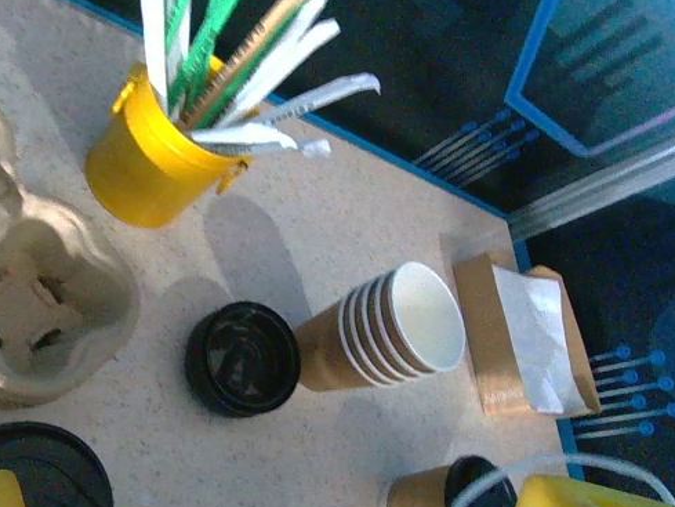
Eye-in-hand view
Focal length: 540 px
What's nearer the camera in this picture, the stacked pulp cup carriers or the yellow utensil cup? the stacked pulp cup carriers
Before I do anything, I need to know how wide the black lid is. 0.097 m
